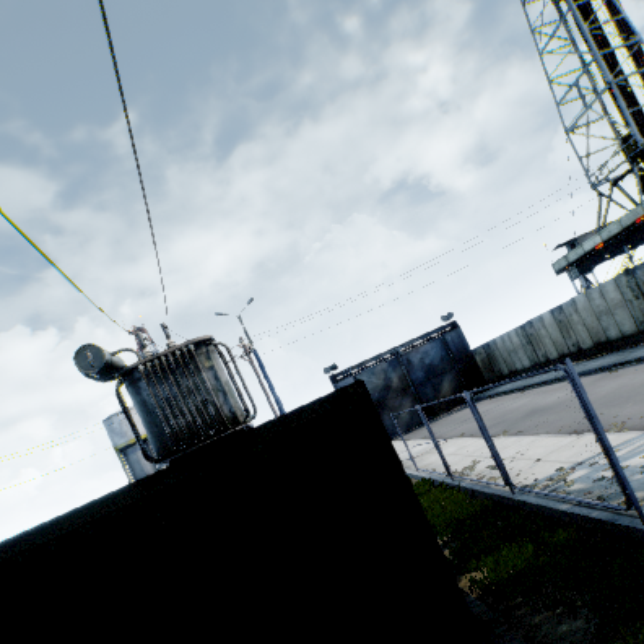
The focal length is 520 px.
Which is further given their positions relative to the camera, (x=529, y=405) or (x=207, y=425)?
(x=529, y=405)

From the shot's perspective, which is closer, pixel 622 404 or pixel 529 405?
pixel 622 404

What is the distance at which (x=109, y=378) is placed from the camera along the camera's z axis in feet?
50.8

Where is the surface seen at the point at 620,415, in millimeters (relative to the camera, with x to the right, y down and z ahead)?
(7652, 2461, 12545)

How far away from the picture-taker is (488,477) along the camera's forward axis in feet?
38.3

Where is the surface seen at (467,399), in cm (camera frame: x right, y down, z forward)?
(283, 157, 978)

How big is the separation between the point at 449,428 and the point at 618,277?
11116mm

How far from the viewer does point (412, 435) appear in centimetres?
3392

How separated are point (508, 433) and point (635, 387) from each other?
4330 mm

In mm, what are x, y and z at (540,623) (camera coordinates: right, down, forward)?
(2336, 3248, 4991)

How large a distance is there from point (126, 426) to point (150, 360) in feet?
132

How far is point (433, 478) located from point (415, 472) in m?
2.83

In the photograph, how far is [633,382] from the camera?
16042mm

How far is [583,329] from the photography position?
27.6 m

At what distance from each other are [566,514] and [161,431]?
10769mm

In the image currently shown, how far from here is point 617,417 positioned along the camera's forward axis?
1253 centimetres

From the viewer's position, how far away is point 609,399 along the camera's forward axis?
15.3 m

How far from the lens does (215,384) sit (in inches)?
584

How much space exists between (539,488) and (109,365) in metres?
11.6

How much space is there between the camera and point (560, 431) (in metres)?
13.9
